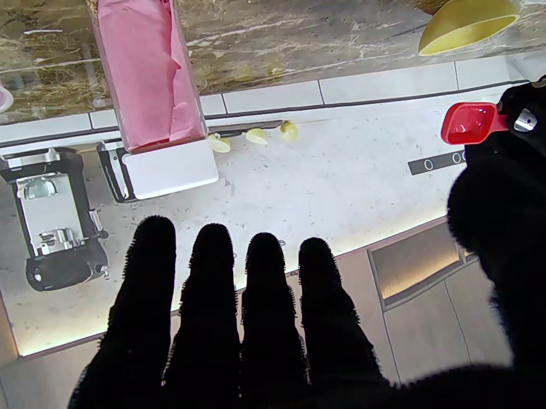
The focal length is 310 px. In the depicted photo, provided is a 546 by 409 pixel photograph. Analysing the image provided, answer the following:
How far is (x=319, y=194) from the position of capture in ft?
2.21

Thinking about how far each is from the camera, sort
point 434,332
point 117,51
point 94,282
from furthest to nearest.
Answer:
point 434,332 > point 94,282 > point 117,51

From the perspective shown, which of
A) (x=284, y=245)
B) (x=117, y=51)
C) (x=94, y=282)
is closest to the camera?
(x=117, y=51)

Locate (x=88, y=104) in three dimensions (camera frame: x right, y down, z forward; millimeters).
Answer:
(-247, -135, 418)

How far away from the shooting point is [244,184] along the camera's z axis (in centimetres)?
61.8

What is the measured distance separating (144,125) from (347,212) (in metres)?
0.55

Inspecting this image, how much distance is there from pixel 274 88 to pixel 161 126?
48.5cm

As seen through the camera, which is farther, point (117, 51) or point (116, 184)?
point (116, 184)

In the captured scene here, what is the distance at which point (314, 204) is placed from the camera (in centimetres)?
66.9

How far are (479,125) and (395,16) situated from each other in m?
0.20

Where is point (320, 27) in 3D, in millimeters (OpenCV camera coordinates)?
(52, -192, 334)

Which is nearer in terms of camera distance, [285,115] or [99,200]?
[99,200]

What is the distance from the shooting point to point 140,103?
8.29 inches

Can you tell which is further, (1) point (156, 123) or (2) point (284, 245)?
(2) point (284, 245)

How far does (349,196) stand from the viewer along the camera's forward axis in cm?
69.7

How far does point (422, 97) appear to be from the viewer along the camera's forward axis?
2.598 ft

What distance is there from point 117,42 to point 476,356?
976 millimetres

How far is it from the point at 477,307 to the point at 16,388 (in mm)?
977

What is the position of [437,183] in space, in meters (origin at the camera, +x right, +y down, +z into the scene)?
(0.416, -0.054, 0.780)

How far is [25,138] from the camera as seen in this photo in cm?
49.5

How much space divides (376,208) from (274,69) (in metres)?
0.41

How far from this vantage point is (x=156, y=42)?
0.694 ft

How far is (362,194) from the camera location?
2.326ft
